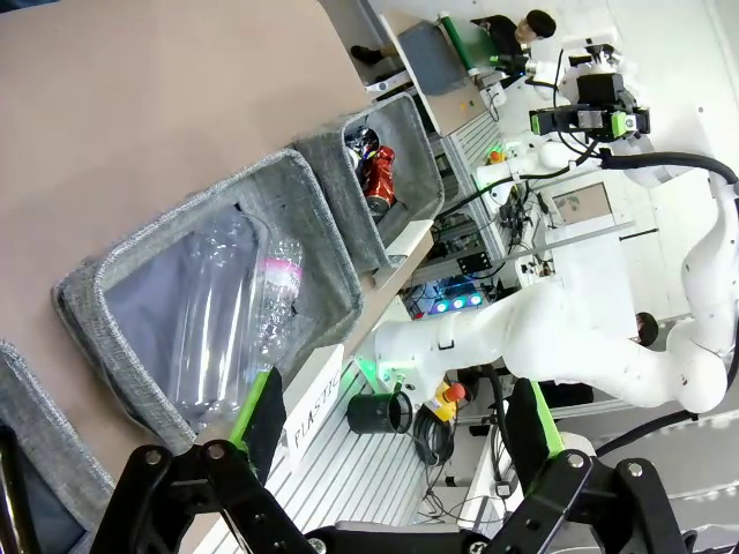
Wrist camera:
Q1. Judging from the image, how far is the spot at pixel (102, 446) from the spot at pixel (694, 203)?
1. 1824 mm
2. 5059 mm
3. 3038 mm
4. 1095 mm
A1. 3. 3038 mm

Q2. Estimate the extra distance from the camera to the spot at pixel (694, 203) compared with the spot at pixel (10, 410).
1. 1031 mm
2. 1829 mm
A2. 2. 1829 mm

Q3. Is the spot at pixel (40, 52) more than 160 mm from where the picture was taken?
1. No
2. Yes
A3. 2. Yes

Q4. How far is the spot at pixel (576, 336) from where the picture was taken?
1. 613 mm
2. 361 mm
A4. 1. 613 mm

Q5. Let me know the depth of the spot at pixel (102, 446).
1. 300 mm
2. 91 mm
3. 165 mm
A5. 1. 300 mm

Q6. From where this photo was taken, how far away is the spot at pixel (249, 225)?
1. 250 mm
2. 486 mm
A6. 2. 486 mm

